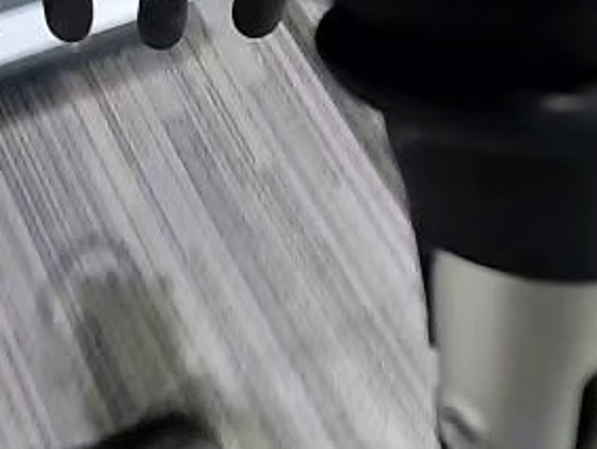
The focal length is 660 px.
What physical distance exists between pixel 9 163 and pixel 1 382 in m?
0.20

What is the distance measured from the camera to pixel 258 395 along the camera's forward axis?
622 millimetres

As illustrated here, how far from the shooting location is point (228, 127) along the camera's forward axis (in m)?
0.68

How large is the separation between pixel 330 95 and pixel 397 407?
323 millimetres

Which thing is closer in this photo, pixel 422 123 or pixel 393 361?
pixel 422 123

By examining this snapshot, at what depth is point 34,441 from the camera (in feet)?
1.80

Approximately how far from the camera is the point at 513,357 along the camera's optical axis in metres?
0.08

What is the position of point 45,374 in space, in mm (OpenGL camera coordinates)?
(-225, -135, -563)

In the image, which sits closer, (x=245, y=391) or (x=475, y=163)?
(x=475, y=163)

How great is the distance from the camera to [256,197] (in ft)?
2.19

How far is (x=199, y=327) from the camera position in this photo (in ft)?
2.03

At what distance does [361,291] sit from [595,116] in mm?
629

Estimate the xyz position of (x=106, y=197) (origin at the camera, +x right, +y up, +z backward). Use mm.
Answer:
(-187, 26, -618)

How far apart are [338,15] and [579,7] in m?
0.02

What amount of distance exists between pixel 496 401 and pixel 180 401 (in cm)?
54.2

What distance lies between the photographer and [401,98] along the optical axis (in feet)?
0.20

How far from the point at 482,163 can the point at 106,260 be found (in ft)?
1.89

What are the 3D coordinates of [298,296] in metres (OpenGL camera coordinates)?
(-0.003, -0.069, -0.658)

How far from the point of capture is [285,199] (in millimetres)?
678

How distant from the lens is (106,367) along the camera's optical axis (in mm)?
582
